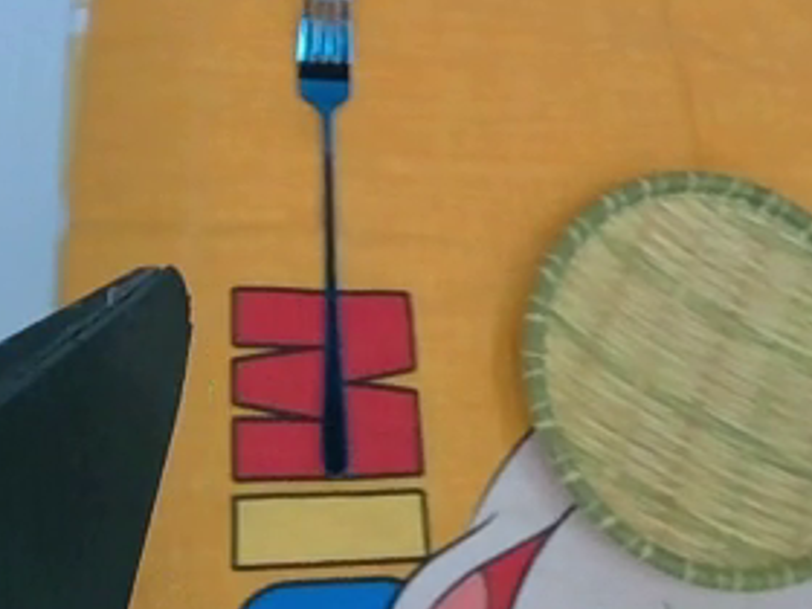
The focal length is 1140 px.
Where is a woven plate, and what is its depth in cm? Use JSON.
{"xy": [682, 372], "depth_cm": 48.9}
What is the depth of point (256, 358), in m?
0.444
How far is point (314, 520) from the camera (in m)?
0.426
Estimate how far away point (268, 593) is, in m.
0.411
